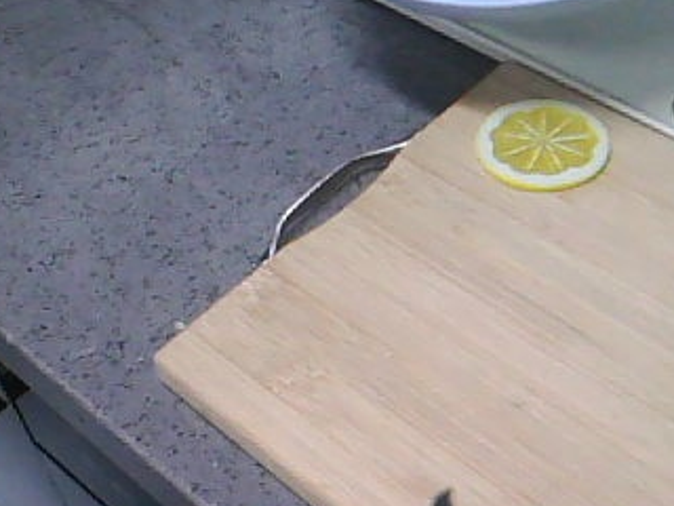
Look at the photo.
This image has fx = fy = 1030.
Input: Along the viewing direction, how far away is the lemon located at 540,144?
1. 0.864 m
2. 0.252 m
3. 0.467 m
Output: 3. 0.467 m
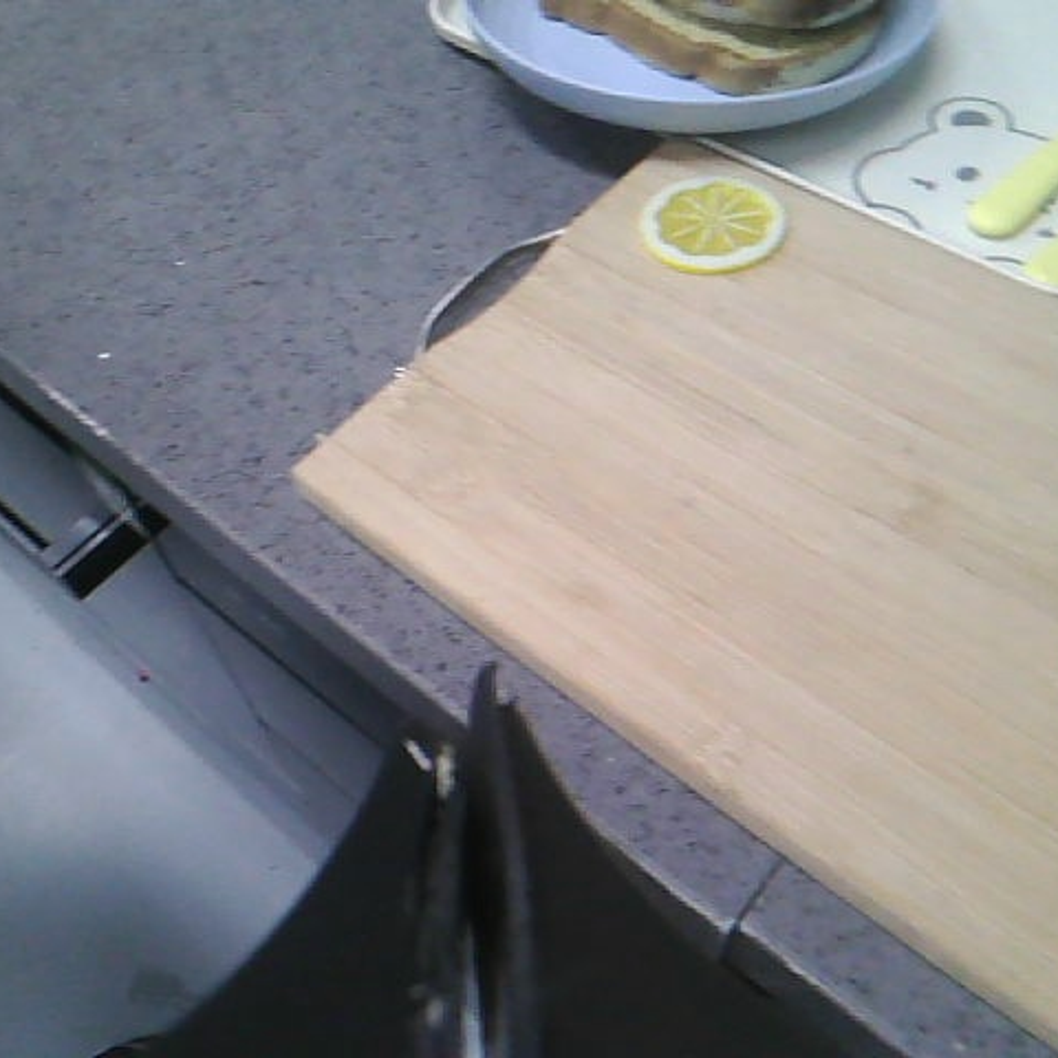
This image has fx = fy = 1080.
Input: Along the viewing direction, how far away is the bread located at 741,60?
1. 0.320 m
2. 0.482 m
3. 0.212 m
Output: 2. 0.482 m
